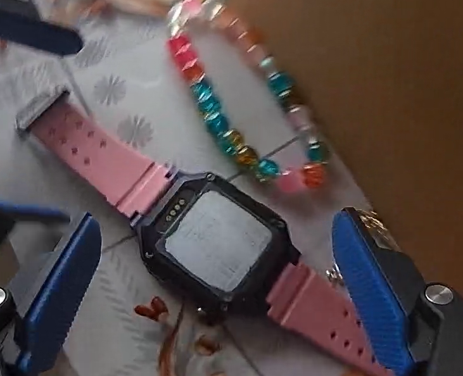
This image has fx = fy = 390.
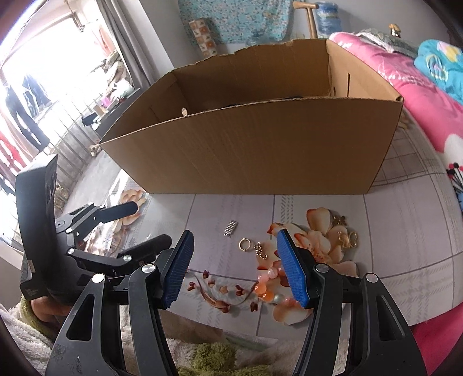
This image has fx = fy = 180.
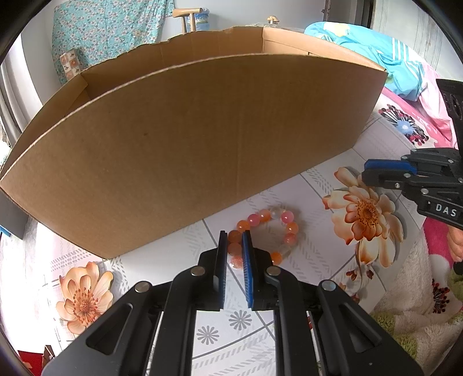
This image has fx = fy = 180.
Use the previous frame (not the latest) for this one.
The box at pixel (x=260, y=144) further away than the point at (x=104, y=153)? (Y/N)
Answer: N
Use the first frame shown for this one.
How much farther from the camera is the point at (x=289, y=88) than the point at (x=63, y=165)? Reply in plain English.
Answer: The extra depth of the point at (x=289, y=88) over the point at (x=63, y=165) is 0.9 in.
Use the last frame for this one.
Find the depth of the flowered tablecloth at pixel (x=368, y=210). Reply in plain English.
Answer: The flowered tablecloth at pixel (x=368, y=210) has a depth from the camera of 5.4 in.
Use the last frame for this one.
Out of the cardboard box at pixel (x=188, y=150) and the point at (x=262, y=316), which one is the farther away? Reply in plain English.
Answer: For the cardboard box at pixel (x=188, y=150) versus the point at (x=262, y=316), the deeper object is the point at (x=262, y=316).
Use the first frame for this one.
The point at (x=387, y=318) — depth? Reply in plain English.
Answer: From the lens, the point at (x=387, y=318) is about 3.0 in away.
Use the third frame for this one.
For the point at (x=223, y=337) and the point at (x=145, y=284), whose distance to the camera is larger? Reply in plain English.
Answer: Of the point at (x=223, y=337) and the point at (x=145, y=284), the one with the larger depth is the point at (x=223, y=337).
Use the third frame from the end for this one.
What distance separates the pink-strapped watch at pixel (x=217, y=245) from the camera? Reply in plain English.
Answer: The distance from the camera to the pink-strapped watch at pixel (x=217, y=245) comes out to 4.4 in.
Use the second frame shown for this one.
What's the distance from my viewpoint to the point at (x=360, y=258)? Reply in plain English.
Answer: Measured from the camera, the point at (x=360, y=258) is 4.8 in away.
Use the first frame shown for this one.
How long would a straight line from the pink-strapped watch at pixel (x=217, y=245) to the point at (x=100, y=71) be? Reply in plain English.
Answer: The segment joining the pink-strapped watch at pixel (x=217, y=245) and the point at (x=100, y=71) has a length of 3.1 in.
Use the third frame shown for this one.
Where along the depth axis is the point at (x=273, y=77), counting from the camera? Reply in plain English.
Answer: The depth of the point at (x=273, y=77) is 2.4 in.
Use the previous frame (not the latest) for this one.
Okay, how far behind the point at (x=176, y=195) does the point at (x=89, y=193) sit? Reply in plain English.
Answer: Relative to the camera, the point at (x=89, y=193) is deeper than the point at (x=176, y=195) by 41.6 in.
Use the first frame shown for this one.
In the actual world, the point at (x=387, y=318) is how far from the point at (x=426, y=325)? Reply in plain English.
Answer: distance from the point at (x=387, y=318) to the point at (x=426, y=325) is roughly 0.4 in
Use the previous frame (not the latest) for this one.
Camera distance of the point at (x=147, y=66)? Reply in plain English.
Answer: Looking through the camera, the point at (x=147, y=66) is about 52.1 in away.
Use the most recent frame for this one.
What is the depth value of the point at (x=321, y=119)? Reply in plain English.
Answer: From where the picture was taken, the point at (x=321, y=119) is about 4.0 in away.
